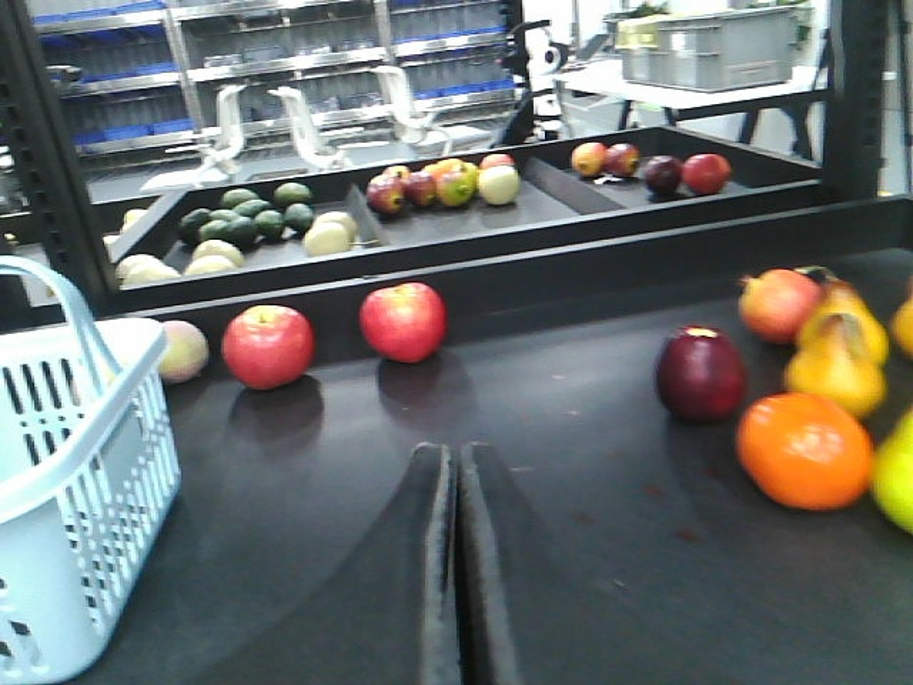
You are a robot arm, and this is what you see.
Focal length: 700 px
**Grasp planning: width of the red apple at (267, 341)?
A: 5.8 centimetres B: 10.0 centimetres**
B: 10.0 centimetres

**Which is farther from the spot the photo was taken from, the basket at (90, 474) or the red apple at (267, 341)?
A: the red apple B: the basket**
A: the red apple

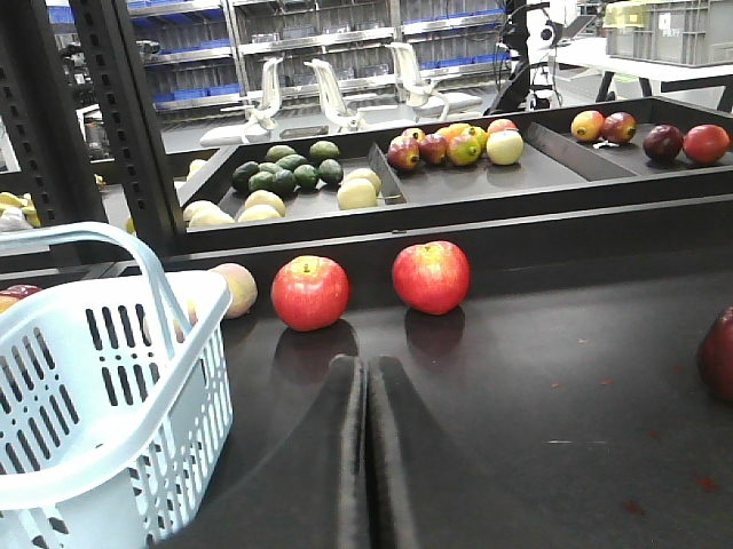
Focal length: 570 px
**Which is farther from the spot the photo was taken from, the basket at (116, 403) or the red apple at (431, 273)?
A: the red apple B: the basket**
A: the red apple

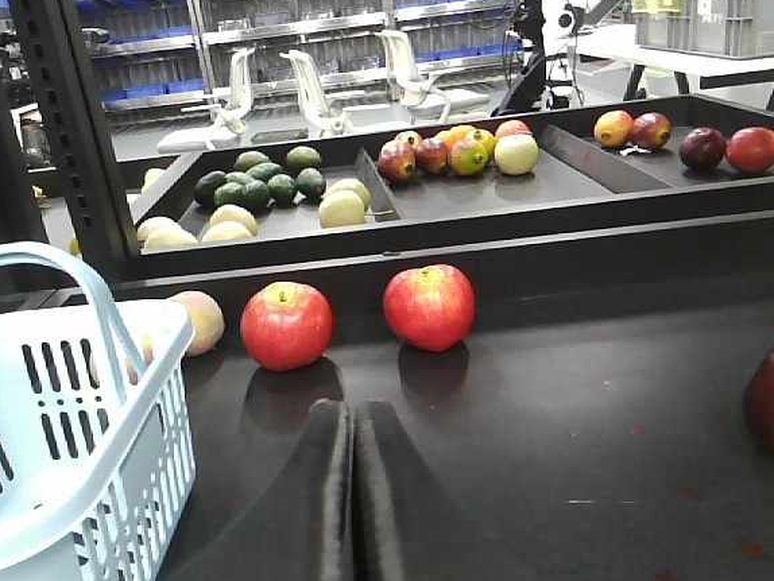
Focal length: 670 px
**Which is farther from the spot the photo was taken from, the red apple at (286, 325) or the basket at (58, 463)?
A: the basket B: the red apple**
B: the red apple

